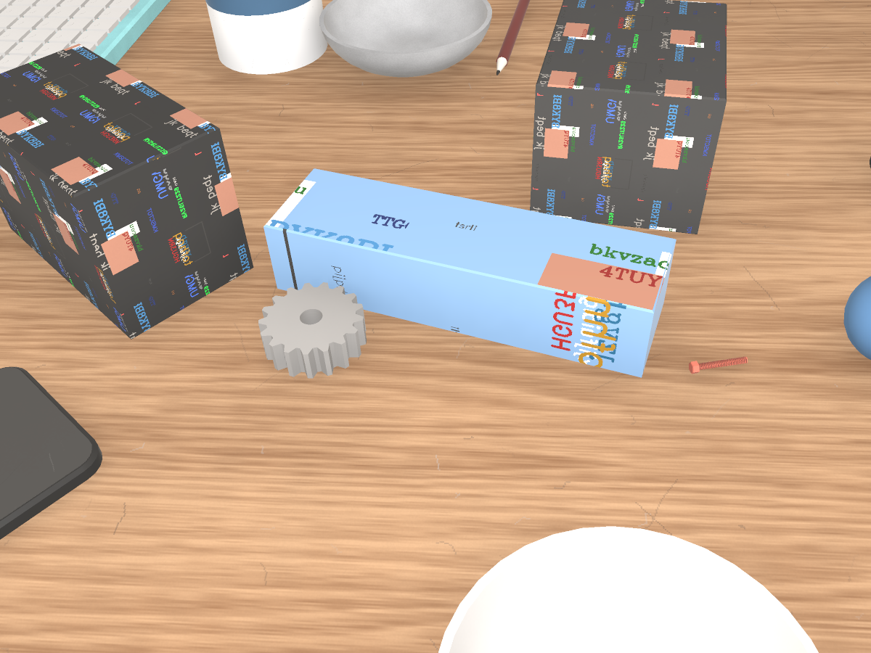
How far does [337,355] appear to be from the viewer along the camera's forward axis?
1.189 ft

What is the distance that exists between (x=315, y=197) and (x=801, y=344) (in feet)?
0.741

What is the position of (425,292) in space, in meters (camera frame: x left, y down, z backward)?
(0.004, -0.015, -0.369)

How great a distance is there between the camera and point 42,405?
1.138 feet

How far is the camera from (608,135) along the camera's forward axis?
0.397 meters

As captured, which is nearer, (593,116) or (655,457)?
(655,457)

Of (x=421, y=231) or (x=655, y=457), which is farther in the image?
(x=421, y=231)

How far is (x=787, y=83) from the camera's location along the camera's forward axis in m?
0.528

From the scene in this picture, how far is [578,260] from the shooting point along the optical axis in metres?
0.353

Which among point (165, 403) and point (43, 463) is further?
point (165, 403)

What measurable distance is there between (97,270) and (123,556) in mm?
126

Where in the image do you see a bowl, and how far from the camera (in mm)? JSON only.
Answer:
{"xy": [405, 33], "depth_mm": 590}

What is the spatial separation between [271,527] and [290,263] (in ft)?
0.426

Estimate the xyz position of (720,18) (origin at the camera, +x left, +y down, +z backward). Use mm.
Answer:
(-144, -156, -429)

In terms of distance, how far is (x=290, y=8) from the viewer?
0.540 m

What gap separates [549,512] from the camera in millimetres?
310

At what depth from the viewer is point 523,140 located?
493 mm

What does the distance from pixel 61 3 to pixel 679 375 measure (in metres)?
0.525
